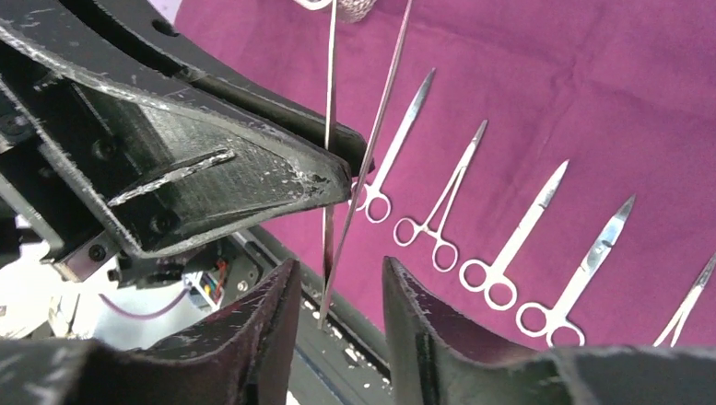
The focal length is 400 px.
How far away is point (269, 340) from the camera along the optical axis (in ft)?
0.26

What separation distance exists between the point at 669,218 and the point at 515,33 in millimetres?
182

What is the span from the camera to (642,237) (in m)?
0.28

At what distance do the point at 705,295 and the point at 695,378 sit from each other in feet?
1.04

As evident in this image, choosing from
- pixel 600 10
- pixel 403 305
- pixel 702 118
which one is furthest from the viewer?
pixel 600 10

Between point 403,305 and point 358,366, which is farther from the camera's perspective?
point 358,366

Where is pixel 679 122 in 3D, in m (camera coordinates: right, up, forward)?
(0.218, 0.054, 0.272)

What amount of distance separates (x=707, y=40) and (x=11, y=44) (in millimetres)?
362

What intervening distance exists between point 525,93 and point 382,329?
0.26 metres

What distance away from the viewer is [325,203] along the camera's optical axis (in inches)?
4.55

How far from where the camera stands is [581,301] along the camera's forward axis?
0.31 m

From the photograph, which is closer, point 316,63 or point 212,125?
point 212,125

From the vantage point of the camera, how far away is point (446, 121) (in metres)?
0.37

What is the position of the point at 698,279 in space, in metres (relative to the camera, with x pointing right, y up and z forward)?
(0.229, -0.052, 0.268)

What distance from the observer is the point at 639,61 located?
284 mm

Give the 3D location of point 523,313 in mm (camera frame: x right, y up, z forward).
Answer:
(139, -93, 333)

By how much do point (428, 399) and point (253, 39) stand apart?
20.85 inches

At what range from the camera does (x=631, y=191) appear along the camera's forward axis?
288 mm

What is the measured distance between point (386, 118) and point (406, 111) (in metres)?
0.02

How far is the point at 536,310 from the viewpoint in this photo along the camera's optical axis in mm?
327

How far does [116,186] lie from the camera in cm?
12.7

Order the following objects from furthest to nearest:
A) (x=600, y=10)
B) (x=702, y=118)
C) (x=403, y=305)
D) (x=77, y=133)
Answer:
(x=600, y=10) > (x=702, y=118) > (x=77, y=133) > (x=403, y=305)
